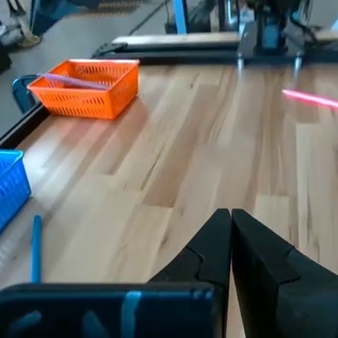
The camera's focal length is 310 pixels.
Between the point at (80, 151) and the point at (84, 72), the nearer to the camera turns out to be the point at (80, 151).
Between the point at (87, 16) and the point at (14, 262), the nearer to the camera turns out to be the point at (14, 262).
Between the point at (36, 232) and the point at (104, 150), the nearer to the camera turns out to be the point at (36, 232).
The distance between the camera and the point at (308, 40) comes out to 21.9 inches.
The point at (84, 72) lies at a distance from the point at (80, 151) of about 7.9 inches.
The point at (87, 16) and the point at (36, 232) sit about 181.0 inches from each other.
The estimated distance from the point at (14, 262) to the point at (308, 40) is 23.3 inches.
